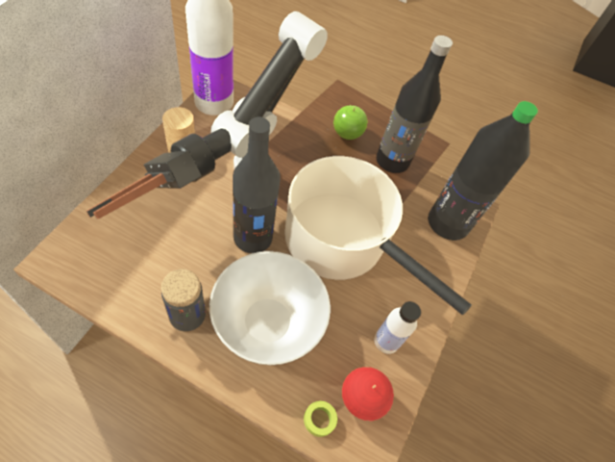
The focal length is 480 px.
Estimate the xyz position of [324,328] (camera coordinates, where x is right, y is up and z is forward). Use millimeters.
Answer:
(26, -154, 764)

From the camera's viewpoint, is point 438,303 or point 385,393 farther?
point 438,303

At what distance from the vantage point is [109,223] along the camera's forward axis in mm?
895

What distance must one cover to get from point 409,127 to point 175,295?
21.11 inches

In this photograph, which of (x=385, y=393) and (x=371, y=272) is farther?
(x=371, y=272)

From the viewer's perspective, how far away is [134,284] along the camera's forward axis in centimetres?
83.8

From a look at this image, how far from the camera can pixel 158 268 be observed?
2.824 feet

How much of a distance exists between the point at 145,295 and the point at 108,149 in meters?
0.457

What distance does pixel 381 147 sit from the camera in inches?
40.15

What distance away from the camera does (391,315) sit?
761 mm

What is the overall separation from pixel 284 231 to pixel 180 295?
0.920 feet

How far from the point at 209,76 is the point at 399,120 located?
1.289ft

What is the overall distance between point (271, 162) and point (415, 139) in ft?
1.168

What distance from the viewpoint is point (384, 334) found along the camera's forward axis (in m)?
0.789

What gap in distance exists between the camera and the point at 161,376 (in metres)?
1.403

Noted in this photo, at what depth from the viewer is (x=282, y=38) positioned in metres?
0.824

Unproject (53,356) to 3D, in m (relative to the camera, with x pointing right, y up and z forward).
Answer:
(-0.754, -0.373, 1.391)

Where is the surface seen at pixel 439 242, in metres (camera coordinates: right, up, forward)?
(0.260, -0.022, 0.968)

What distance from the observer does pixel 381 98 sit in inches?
84.51

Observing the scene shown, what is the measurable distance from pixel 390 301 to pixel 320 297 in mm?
149
